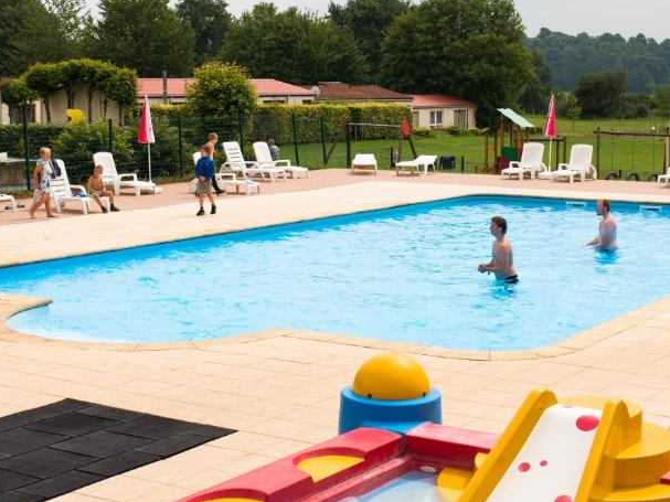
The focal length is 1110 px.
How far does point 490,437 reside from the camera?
640 cm

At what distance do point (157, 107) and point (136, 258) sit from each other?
3303 centimetres

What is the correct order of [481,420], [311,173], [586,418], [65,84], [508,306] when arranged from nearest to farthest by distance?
[586,418]
[481,420]
[508,306]
[311,173]
[65,84]

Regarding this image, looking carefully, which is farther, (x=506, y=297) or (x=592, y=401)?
(x=506, y=297)

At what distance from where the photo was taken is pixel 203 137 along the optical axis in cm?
3031

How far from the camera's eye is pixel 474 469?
6.24m

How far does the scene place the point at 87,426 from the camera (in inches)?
300

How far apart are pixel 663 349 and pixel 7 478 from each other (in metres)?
5.77

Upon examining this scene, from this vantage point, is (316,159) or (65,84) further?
(65,84)

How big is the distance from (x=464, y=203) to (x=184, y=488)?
1936 cm

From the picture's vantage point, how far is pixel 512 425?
6.00 meters

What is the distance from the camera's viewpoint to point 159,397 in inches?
329

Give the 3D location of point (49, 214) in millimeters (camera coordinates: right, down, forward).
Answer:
(-5276, -667, 20997)

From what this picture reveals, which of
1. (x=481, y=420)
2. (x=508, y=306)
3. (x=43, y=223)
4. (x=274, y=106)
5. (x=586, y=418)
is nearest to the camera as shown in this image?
(x=586, y=418)

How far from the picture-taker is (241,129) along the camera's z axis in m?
30.6

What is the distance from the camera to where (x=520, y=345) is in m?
13.0

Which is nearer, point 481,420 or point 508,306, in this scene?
point 481,420

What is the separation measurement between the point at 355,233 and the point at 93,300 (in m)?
7.27

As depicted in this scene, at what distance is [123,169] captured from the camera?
90.3 feet

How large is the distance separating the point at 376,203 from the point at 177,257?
251 inches

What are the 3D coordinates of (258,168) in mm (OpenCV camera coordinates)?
(-1887, -2056, 28010)

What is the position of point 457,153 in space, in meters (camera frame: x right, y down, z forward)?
(4.88, -3.87, 44.37)

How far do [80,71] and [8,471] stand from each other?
49.4 meters
